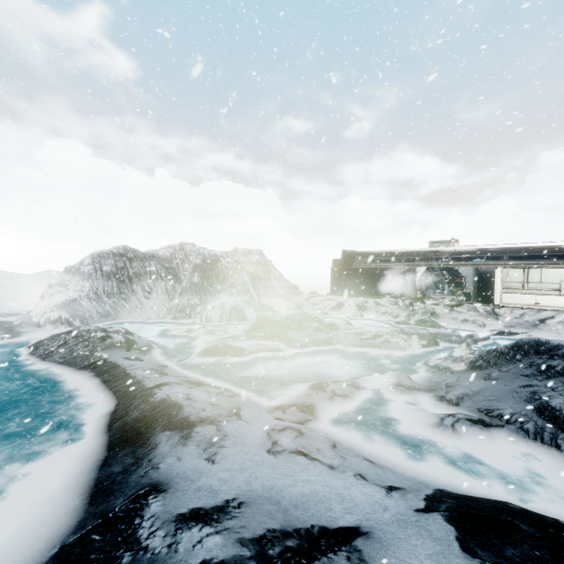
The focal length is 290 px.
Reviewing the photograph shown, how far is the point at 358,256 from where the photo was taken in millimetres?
30482

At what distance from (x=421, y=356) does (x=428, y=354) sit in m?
0.54

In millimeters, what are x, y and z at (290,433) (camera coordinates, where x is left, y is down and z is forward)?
(-153, 2810, 5284)

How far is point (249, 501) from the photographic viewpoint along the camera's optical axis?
3.54 meters

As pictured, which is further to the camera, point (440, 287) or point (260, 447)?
point (440, 287)

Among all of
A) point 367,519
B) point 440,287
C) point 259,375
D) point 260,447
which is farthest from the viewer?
point 440,287

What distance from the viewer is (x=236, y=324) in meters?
18.0

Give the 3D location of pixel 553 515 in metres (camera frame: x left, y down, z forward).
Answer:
(-3.76, 3.24, 3.98)

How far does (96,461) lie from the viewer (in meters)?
4.78

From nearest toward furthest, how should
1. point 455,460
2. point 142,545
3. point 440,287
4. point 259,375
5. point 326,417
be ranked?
point 142,545, point 455,460, point 326,417, point 259,375, point 440,287

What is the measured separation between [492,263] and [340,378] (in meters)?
18.2

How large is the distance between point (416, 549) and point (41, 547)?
4.20 m

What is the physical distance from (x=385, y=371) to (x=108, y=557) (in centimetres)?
882

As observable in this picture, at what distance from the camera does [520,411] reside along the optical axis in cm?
621

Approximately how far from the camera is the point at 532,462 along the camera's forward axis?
5.17 m

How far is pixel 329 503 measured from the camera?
360 centimetres

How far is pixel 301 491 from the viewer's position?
380 cm

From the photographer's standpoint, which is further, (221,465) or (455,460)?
(455,460)

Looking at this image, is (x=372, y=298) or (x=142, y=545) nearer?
(x=142, y=545)

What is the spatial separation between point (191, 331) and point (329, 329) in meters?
7.43

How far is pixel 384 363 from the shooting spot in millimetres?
10532

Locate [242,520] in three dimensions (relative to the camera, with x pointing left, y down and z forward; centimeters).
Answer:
(45, 266, 319)

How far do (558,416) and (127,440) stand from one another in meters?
8.24
